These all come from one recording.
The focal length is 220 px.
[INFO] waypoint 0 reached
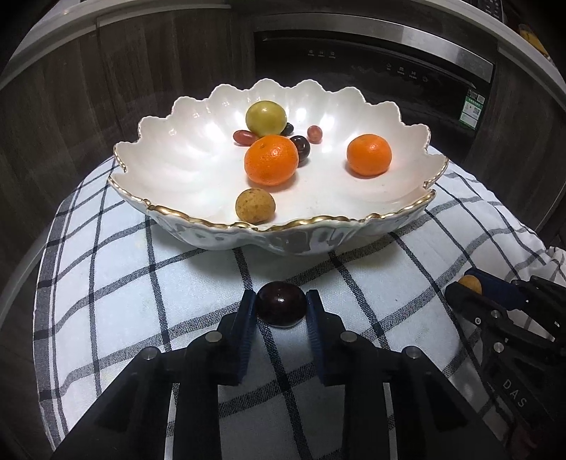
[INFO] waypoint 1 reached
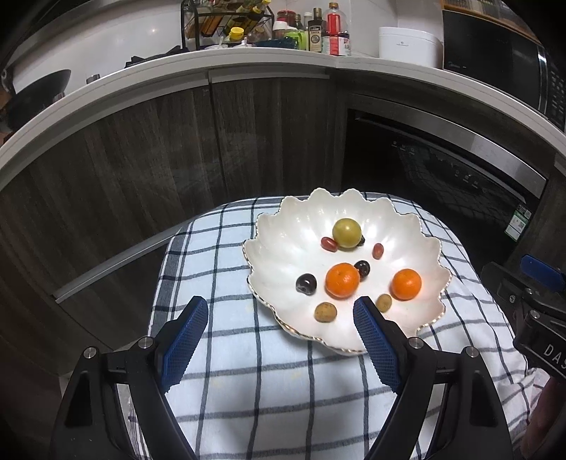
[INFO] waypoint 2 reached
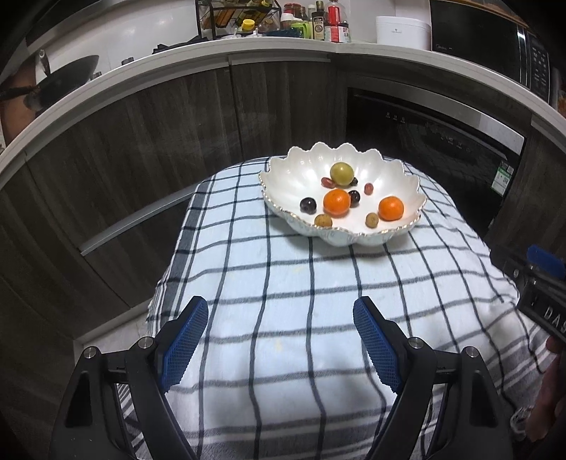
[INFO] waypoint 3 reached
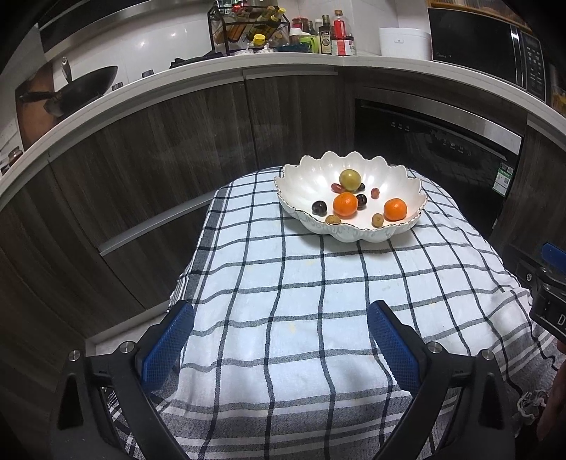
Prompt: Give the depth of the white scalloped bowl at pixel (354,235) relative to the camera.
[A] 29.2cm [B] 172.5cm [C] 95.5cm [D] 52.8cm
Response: A

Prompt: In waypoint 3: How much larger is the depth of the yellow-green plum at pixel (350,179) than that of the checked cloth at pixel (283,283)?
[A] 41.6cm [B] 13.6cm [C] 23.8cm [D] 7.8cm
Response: B

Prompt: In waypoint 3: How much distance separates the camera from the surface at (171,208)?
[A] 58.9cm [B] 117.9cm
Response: A

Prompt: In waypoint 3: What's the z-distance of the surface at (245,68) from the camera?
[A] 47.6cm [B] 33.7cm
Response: A

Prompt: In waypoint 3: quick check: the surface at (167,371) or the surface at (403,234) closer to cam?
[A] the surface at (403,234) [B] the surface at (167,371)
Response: B

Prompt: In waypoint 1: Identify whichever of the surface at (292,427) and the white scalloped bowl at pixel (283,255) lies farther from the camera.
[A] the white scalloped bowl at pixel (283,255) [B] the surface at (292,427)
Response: A

